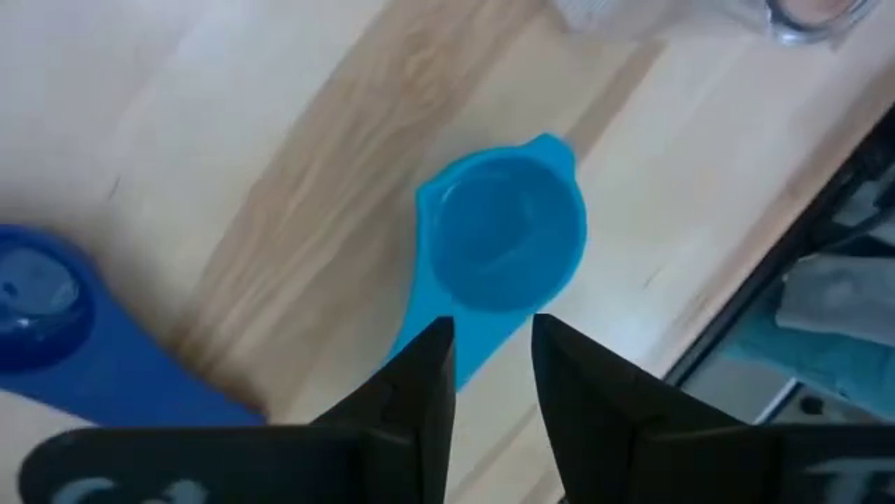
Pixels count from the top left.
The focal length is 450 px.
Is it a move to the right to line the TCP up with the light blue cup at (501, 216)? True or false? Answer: True
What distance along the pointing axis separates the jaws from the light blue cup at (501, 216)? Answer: 3.4 inches
